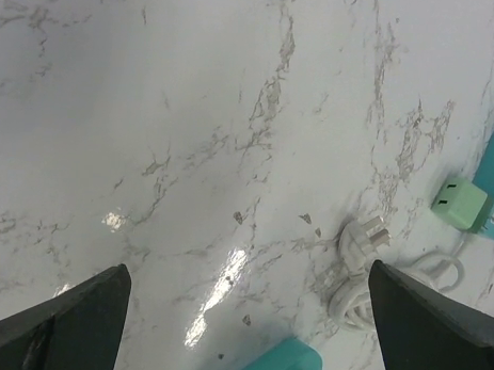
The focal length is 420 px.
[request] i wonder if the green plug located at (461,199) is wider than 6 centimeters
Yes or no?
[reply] no
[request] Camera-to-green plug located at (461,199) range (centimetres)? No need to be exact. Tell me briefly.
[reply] The depth is 40 centimeters.
